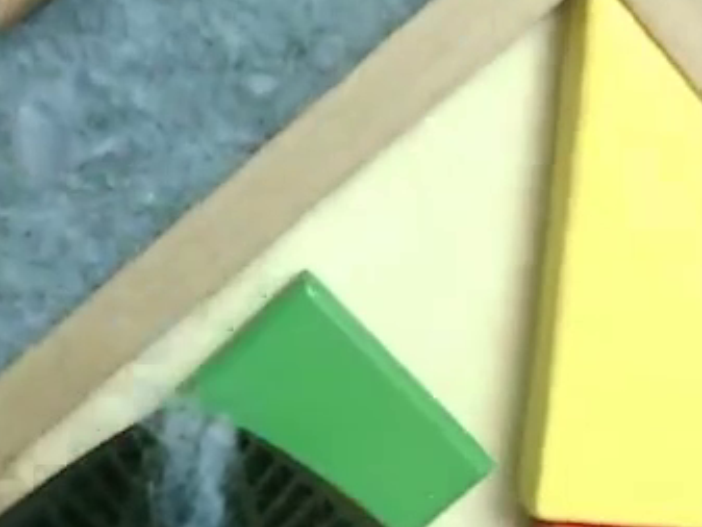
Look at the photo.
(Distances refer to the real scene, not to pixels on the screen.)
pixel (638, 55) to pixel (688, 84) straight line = 0.008 m
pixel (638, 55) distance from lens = 0.113 m
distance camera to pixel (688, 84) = 0.117 m
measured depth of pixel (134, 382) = 0.123 m
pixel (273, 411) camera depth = 0.122 m
